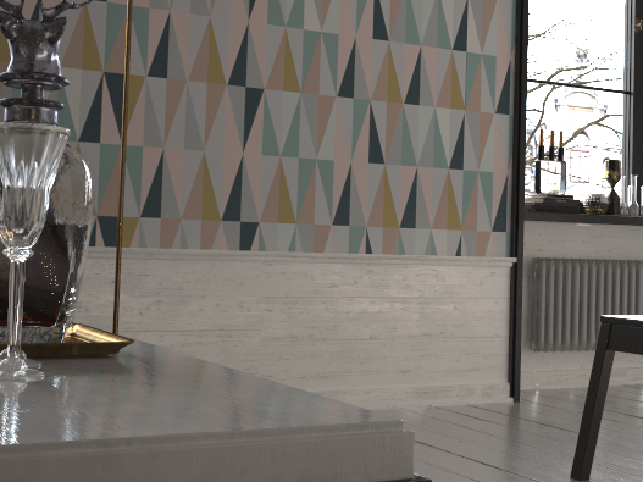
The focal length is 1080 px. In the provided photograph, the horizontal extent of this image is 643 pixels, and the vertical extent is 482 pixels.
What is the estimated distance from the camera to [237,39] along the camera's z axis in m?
3.92

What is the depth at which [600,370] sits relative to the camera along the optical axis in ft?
9.72

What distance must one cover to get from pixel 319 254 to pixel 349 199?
0.84 ft

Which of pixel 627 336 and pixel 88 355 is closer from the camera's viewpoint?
pixel 88 355

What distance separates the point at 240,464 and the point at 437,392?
3.64 m

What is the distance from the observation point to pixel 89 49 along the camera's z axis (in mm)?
3671

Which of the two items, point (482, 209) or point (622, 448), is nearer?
point (622, 448)

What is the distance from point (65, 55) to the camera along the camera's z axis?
11.9 feet

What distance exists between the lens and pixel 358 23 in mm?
4147

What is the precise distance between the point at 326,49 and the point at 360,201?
60 centimetres

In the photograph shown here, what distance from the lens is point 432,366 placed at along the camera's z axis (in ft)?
14.2

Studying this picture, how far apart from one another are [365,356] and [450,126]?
3.26 feet

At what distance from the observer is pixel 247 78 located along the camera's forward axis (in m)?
3.94

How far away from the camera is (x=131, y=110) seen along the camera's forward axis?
12.3ft

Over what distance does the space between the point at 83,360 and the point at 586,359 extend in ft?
13.9

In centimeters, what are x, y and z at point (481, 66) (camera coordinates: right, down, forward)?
(66, -72, 442)

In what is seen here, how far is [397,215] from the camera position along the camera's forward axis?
13.9 ft

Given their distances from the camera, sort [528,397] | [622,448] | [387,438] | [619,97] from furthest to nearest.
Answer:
[619,97], [528,397], [622,448], [387,438]

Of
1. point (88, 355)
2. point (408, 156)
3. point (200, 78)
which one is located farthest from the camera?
point (408, 156)

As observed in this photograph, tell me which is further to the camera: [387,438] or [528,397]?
[528,397]

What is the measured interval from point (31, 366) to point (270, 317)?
294cm

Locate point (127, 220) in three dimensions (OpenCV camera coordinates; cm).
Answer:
(-67, -7, 374)

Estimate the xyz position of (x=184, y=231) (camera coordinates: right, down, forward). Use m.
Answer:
(-0.48, -0.04, 3.84)
